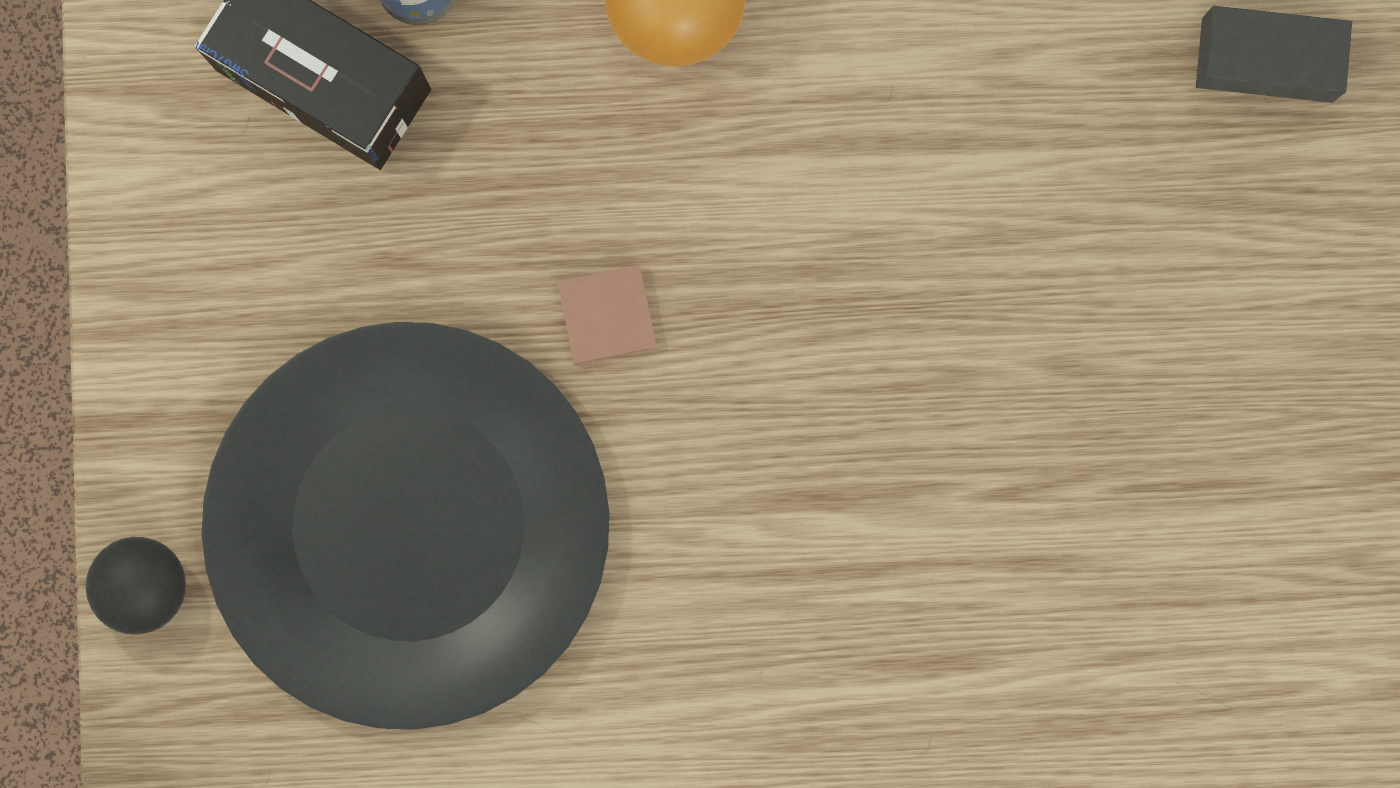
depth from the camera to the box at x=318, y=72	130 cm.
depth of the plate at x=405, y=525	134 cm.
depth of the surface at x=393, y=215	136 cm.
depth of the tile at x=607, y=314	134 cm.
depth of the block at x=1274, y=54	134 cm.
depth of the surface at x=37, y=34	232 cm.
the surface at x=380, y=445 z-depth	134 cm.
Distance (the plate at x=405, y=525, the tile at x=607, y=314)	17 cm.
